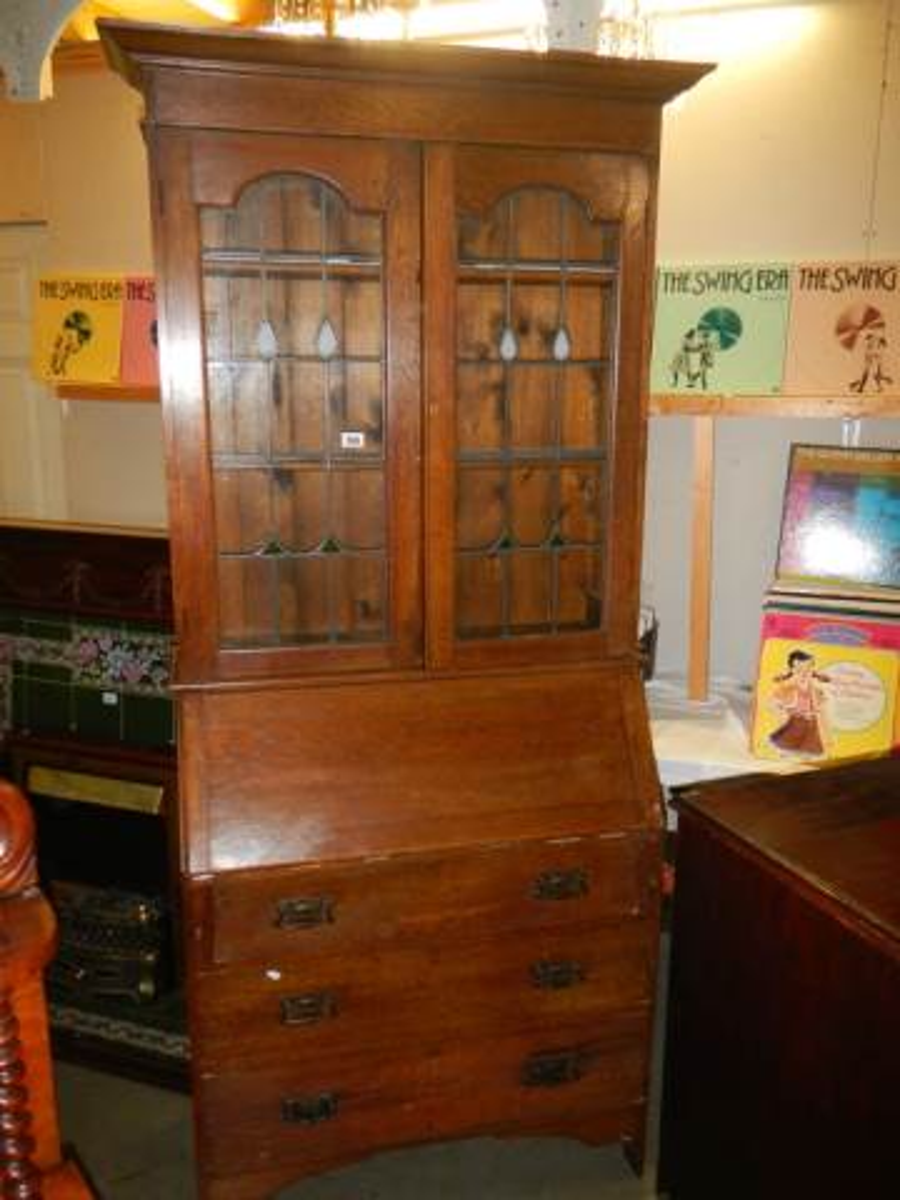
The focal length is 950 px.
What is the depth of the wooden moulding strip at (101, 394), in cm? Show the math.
Opposite edges: (55, 392), (159, 394)
Real span ≈ 27.9 cm
Span in the image = √((159 − 55)² + (394 − 392)²) = 104 px
Distance = focal length × real span ÷ span in the image = 950 × 27.9 ÷ 104 = 254.9 cm
